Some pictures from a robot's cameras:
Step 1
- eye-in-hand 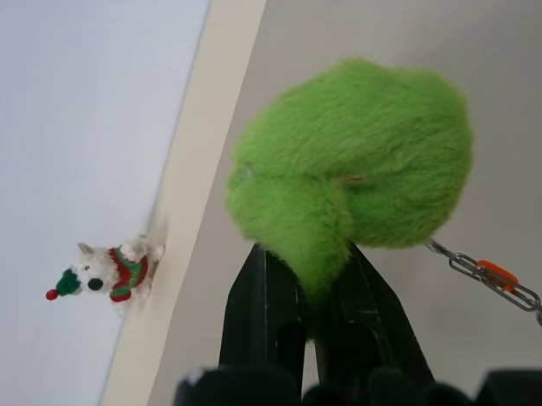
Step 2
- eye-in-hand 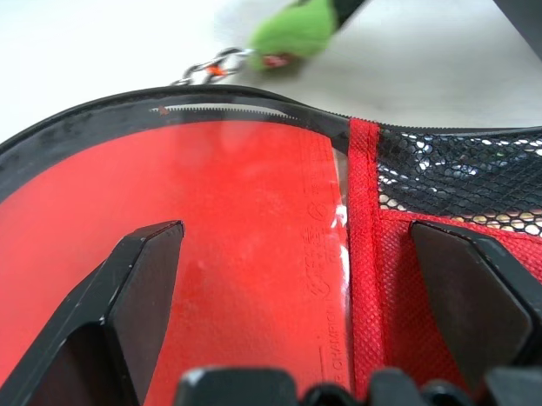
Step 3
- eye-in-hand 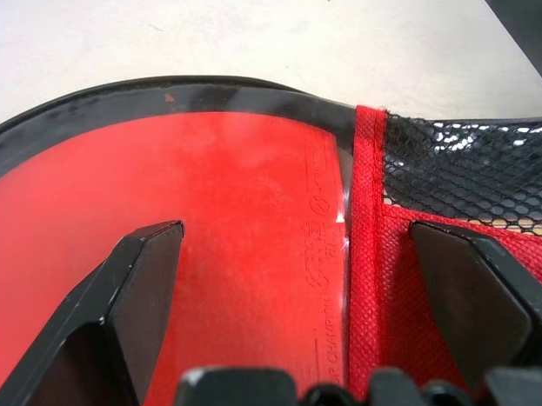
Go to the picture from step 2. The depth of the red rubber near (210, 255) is 11.1 centimeters.
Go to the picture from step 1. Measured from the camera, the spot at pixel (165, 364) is 39.1 centimeters away.
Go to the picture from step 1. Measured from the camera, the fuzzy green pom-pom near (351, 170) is 7.0 centimeters away.
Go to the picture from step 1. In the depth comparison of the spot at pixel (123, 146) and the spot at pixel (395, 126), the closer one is the spot at pixel (395, 126).
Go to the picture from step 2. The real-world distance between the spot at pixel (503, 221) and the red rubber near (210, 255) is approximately 9.0 centimeters.
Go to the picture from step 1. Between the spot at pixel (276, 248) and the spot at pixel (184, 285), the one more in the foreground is the spot at pixel (276, 248).
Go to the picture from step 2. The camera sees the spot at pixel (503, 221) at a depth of 10.1 centimeters.
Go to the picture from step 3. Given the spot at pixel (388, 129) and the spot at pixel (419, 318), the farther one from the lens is the spot at pixel (388, 129).
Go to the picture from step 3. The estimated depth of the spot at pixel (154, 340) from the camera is 7.8 centimeters.
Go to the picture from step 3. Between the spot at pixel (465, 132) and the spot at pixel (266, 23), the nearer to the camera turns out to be the spot at pixel (465, 132).
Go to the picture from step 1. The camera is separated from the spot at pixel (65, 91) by 45.3 centimeters.
